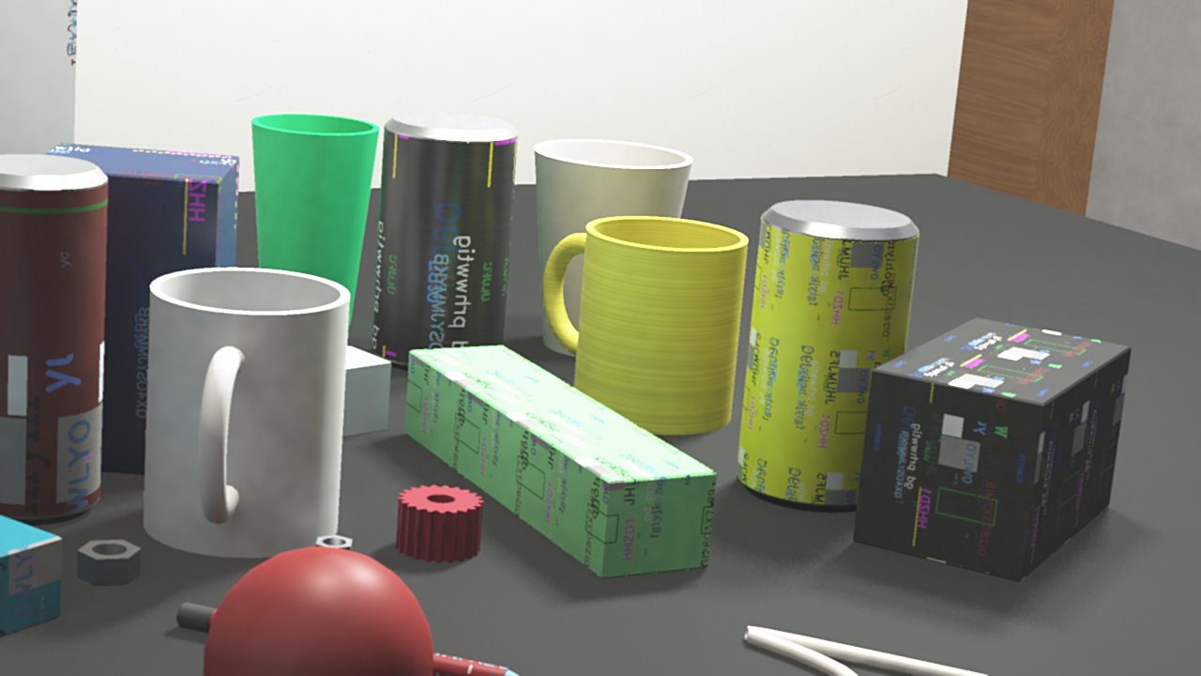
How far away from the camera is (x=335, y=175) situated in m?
1.127

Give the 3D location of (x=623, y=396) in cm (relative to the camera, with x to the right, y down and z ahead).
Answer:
(1.1, 2.7, 101.8)

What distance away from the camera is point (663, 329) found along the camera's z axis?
1007 millimetres

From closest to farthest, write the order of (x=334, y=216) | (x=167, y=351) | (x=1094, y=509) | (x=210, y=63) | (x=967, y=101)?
(x=167, y=351) → (x=1094, y=509) → (x=334, y=216) → (x=210, y=63) → (x=967, y=101)

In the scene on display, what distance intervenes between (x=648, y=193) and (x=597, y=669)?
419mm

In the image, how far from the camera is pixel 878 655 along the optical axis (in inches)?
29.97

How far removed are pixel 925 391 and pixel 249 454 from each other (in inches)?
10.35

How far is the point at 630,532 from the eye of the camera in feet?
2.712

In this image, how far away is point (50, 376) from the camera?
81.8 cm

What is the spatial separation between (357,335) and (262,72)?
0.402 metres

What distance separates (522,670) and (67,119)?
35.2 centimetres

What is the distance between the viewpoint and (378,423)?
3.246 feet

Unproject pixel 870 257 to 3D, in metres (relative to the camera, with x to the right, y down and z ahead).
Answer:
(0.110, -0.033, 0.897)

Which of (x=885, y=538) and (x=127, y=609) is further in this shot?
(x=885, y=538)

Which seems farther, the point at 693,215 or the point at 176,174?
the point at 693,215

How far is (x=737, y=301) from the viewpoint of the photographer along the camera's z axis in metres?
1.028

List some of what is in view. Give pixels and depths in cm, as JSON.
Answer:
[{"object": "box", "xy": [562, 461], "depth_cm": 85.0}]

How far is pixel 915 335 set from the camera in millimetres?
1253
